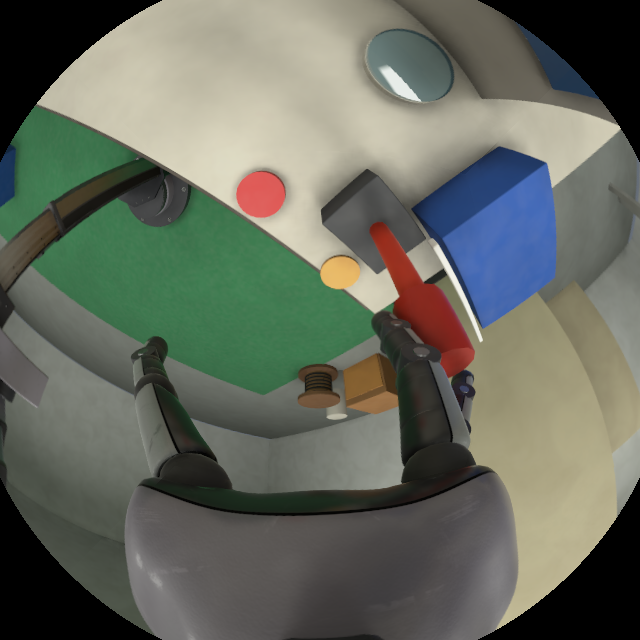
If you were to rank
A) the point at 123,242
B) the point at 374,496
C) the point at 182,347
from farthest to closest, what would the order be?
the point at 182,347 > the point at 123,242 > the point at 374,496

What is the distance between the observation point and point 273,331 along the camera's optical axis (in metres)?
1.754

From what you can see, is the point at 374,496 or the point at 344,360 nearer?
the point at 374,496

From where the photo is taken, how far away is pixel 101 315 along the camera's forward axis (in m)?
1.499

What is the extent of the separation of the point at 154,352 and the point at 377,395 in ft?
6.481

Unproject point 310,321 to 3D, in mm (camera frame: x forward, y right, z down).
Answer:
(1675, -74, 12)

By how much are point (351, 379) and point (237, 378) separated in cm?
135.3

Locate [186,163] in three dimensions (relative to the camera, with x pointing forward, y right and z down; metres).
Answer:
(0.179, -0.165, -0.193)

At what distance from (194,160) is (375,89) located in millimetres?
224

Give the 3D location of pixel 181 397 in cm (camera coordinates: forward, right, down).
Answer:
(309.1, -245.3, 137.3)

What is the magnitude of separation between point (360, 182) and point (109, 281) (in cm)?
214.0

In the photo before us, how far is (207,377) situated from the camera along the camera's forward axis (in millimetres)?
2428

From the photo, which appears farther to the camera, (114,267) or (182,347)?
(182,347)

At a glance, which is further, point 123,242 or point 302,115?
point 123,242

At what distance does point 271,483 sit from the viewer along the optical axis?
14.728ft

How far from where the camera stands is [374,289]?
34.9 centimetres

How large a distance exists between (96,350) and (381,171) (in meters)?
4.101

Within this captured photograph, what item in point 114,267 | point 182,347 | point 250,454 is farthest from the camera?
point 250,454

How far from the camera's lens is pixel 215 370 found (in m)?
2.268

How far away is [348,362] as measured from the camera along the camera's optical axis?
2177 mm

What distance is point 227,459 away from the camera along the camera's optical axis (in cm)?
429.7

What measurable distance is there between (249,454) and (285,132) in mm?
6284

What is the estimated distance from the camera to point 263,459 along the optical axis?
16.321 ft
